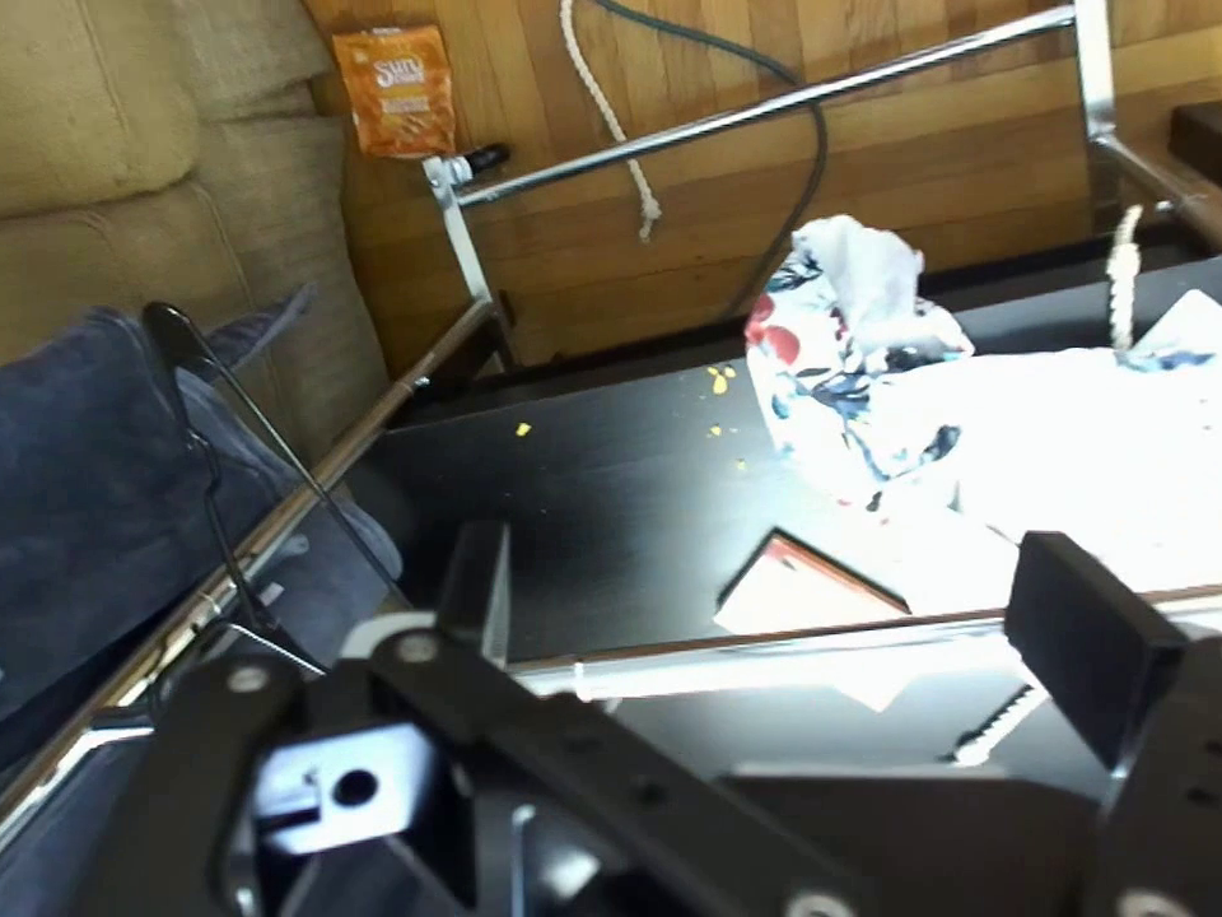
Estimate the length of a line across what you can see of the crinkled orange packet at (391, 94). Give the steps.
True size ≈ 14.3 cm
Endpoints: (346, 100), (452, 86)
Apparent size = sqrt((452 - 346)^2 + (100 - 86)^2) = 107 px
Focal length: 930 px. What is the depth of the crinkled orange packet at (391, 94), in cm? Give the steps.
Distance from the camera = focal length * true size / apparent size = 930 * 14.3 / 107 = 124.3 cm
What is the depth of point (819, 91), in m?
1.02
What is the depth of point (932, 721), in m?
0.88
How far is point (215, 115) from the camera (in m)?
1.00
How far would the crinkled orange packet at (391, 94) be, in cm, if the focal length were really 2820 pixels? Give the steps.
Distance from the camera = focal length * true size / apparent size = 2820 * 14.3 / 107 = 376.9 cm
